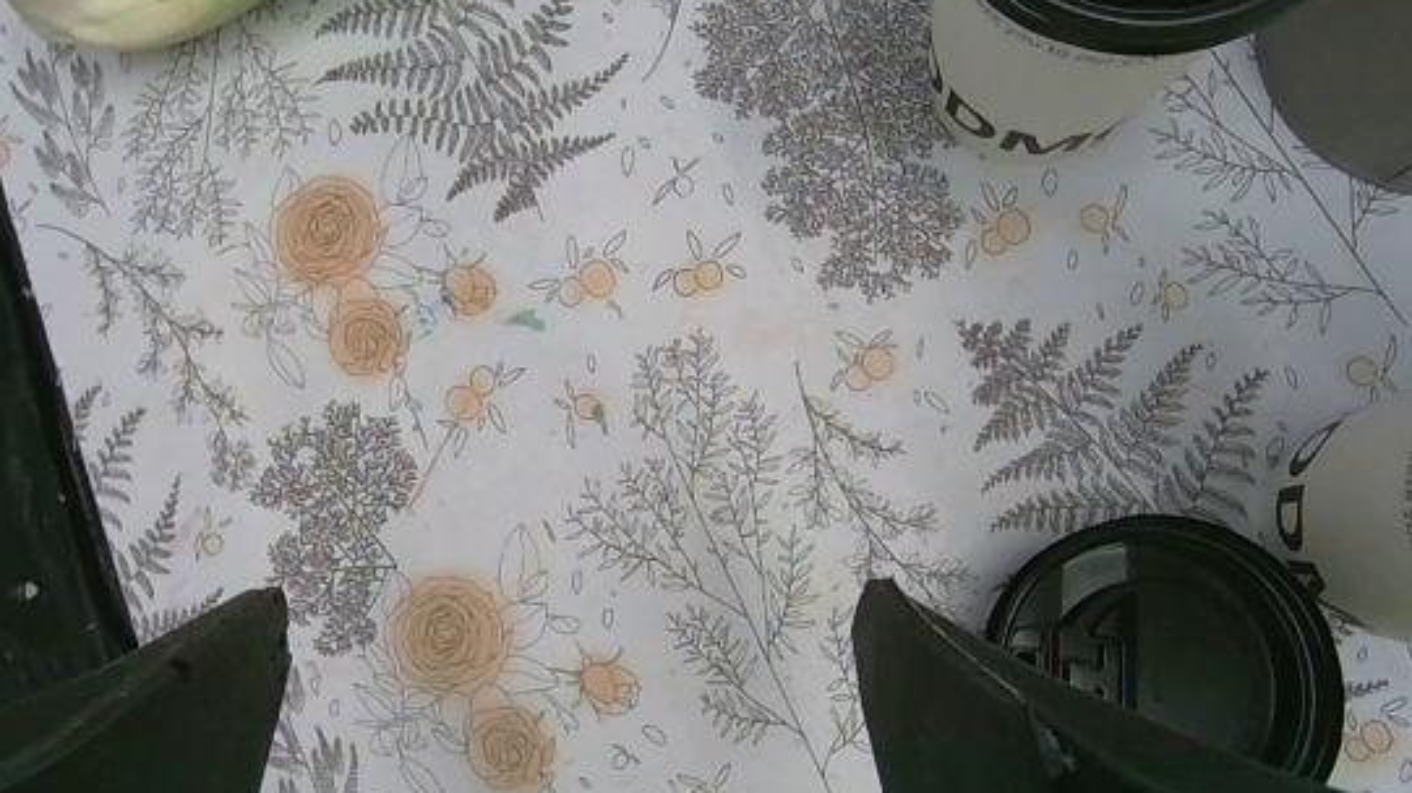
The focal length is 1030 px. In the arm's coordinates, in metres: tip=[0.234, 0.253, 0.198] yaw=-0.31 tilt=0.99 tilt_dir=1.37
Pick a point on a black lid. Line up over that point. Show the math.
Black lid: pixel (1162, 614)
Going straight down, the gripper lands at: (671, 605)
Gap right in the image: about 0.140 m
Gap up in the image: about -0.002 m
Image right, in the arm's axes = (cos(yaw), sin(yaw)) = (cos(-0.31), sin(-0.31)) = (0.952, -0.305)
Image up, in the arm's axes = (-sin(yaw), cos(yaw)) = (0.305, 0.952)
Move = gap right * image right + gap up * image up = 0.140 * (0.952, -0.305) + (-0.002) * (0.305, 0.952) = (0.133, -0.045) m
New position = tip + move = (0.234, 0.253) + (0.133, -0.045) = (0.367, 0.208) m
Length of the move = sqrt(0.133^2 + (-0.045)^2) = 0.140 m
Lined up before the move (within 0.02 m)? 0.140 >= 0.02, so no
